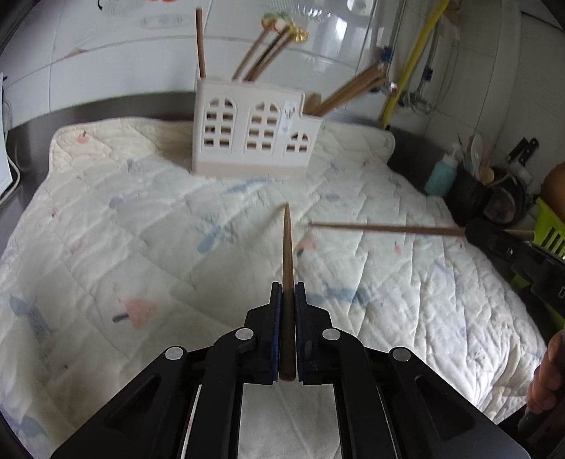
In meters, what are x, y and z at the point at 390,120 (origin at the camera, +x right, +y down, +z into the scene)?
(0.286, -0.293, 0.509)

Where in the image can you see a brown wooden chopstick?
[287,248]

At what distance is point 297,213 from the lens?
289 millimetres

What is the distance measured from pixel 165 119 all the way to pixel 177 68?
0.101 meters

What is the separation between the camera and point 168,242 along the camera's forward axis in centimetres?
20.4

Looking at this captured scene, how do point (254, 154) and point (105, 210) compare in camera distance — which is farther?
point (254, 154)

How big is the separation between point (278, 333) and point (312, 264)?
0.143 m

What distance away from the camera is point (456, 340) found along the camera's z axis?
0.167 m

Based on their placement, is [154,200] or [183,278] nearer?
[183,278]

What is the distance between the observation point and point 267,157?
33.2 cm

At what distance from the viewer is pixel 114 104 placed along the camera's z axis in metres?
0.278

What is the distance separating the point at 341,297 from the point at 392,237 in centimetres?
14.7

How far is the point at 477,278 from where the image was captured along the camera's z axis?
10.04 inches

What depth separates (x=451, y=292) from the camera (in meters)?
0.223

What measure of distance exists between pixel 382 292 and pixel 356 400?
0.182m

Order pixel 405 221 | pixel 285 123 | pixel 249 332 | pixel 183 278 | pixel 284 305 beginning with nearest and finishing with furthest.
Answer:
pixel 249 332 → pixel 284 305 → pixel 183 278 → pixel 285 123 → pixel 405 221

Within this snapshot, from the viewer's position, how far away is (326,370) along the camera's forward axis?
64mm

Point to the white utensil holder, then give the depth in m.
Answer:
(255,133), 0.302 m

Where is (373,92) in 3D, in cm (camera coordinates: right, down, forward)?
(21.5, -33.0, 44.3)
